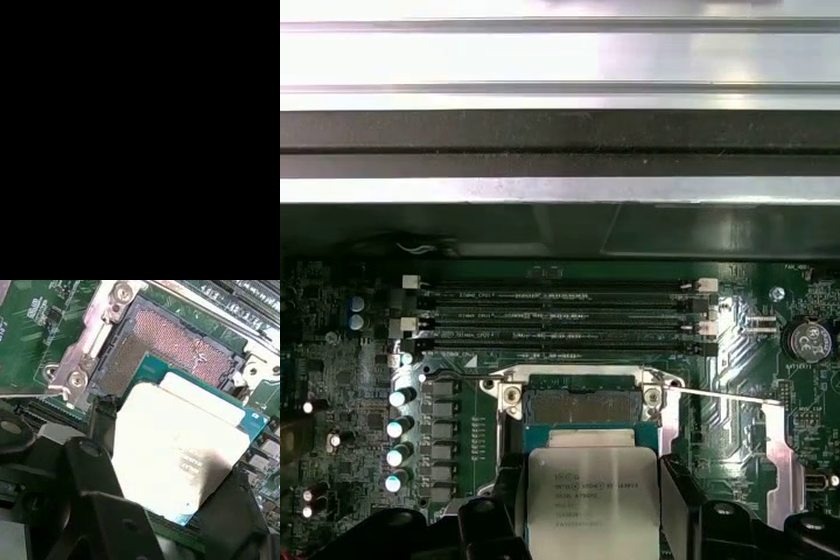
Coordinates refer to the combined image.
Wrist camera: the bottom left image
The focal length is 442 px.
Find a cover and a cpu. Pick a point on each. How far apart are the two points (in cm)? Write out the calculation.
Cover: pixel (96, 328), depth ≈ 19.8 cm
Cpu: pixel (187, 446), depth ≈ 14.7 cm
Gap across the image ≈ 6.7 cm
Depth gap = 19.8 - 14.7 = 5.1 cm
Total distance = sqrt(gap across the image^2 + depth gap^2) = sqrt(6.7^2 + 5.1^2) = 8.4 cm
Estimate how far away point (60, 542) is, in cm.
9.8
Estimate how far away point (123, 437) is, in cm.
14.5
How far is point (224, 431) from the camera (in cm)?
14.4
